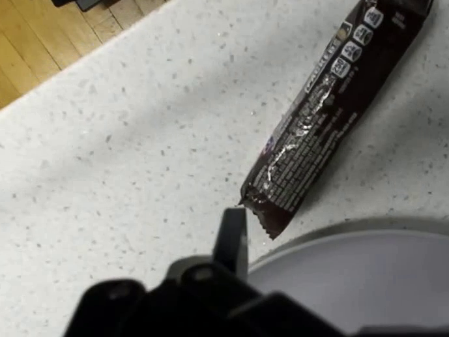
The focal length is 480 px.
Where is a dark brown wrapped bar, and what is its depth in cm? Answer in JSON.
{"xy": [337, 98], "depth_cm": 21.8}
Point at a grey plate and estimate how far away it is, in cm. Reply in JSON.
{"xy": [399, 274], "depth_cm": 27.0}
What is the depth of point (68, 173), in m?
0.257
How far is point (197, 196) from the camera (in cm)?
26.2
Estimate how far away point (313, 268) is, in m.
0.271
